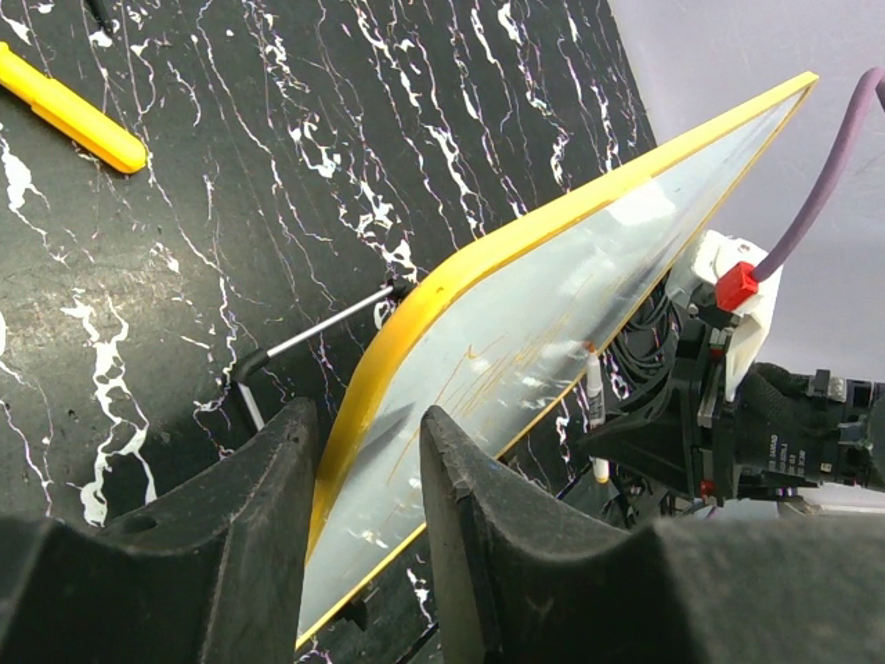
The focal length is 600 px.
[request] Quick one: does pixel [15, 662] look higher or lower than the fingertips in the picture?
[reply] In the picture, pixel [15, 662] appears lower than the fingertips.
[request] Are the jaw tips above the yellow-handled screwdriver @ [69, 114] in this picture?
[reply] No.
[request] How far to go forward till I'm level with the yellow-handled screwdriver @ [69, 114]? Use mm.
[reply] That'd be 194 mm.
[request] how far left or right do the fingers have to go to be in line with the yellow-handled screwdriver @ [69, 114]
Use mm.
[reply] Close to 151 mm left.
